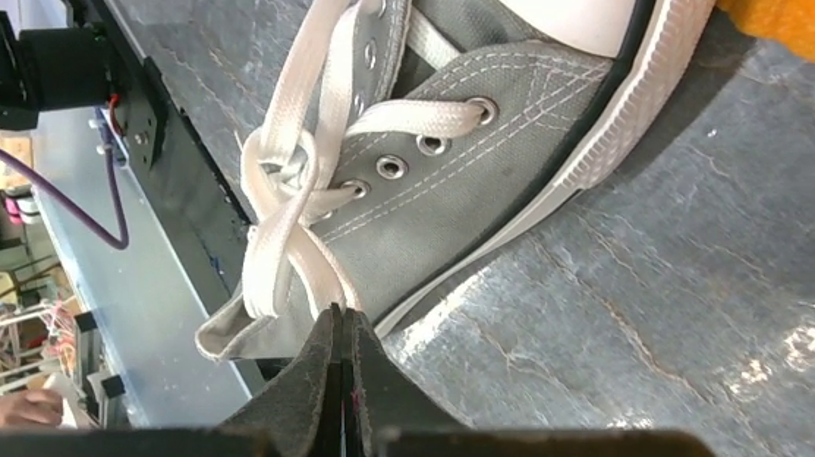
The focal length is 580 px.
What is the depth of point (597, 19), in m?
0.124
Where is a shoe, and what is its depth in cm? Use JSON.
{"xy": [516, 41], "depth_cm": 13.5}
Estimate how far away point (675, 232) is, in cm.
15.9
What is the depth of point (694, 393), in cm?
16.7
